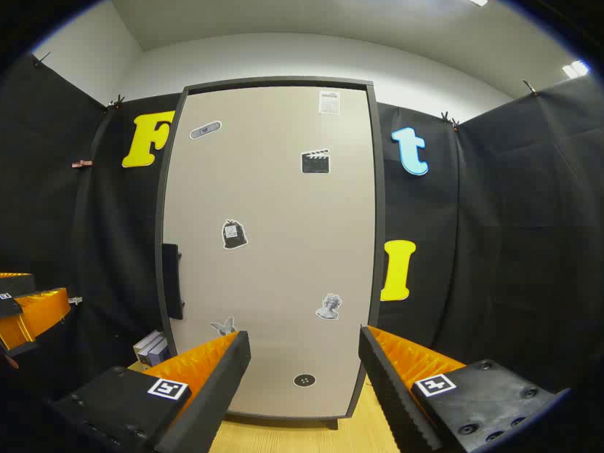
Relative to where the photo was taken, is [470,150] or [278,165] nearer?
[278,165]

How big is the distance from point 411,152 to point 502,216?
19.56 inches

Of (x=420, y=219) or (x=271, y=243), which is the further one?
(x=420, y=219)

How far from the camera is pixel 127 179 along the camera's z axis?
787 mm

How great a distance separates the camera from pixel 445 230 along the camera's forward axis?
2.972ft

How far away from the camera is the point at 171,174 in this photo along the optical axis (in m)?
0.373

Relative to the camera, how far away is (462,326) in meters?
0.731

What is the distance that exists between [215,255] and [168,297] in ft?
0.442

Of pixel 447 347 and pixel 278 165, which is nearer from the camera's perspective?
pixel 278 165

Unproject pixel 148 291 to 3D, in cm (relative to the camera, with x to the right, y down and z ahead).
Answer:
(-65.4, 31.7, 81.5)

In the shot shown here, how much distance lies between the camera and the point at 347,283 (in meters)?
0.379

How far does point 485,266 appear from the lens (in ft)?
2.298

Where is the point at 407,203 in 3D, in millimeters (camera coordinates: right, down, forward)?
(436, -106, 902)

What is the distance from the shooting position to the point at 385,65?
114.6 cm

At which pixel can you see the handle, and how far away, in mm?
(171,281), 362 mm

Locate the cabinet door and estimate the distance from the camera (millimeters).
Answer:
(269, 249), 378 millimeters

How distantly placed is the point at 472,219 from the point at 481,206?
7.9cm

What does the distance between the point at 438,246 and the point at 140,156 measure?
4.494 ft

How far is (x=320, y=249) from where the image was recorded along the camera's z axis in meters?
0.383
